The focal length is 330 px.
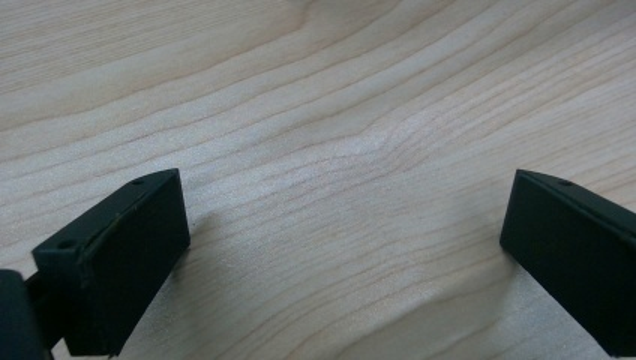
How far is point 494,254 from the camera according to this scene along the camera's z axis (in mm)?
134

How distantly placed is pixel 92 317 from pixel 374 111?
0.131 metres

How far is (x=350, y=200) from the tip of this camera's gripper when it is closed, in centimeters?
2.8

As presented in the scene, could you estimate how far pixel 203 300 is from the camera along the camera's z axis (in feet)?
0.409

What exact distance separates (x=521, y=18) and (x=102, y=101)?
226mm

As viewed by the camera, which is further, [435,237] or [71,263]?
[435,237]

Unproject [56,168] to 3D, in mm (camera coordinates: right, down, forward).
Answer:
(-113, -5, 140)

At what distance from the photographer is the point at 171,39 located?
16.9 cm

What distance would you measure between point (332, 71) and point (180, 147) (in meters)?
0.082

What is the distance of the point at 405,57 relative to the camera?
169mm

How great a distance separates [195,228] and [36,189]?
0.071 meters

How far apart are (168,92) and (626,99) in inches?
8.97

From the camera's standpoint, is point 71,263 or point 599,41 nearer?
point 71,263

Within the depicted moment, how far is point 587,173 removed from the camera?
147 mm

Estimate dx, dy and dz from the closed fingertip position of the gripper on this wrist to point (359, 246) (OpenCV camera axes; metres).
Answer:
(0.007, 0.021, 0.021)

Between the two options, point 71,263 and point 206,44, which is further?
point 206,44

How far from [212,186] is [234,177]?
0.034ft

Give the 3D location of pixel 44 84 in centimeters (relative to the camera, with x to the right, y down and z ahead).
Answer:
(-13.2, -4.6, 15.6)

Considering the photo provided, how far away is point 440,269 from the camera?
0.131 m

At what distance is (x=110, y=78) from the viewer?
0.159 meters

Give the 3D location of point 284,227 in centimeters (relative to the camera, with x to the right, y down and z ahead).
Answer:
(-1.3, 2.0, 13.5)

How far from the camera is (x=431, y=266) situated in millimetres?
131

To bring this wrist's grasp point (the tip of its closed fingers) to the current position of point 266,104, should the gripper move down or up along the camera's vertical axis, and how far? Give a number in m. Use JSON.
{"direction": "up", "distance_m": 0.043}

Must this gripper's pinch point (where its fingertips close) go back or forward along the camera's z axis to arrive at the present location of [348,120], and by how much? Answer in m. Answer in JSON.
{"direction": "forward", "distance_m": 0.041}

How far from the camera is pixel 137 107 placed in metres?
0.153
